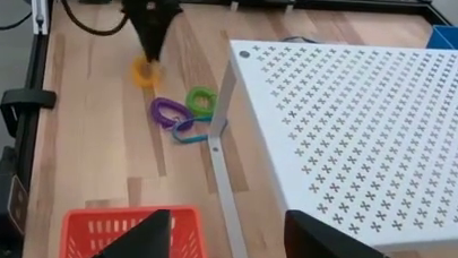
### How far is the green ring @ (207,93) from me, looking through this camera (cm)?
50.1

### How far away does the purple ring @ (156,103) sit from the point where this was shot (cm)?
47.0

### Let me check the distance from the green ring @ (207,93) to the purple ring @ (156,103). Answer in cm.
7.5

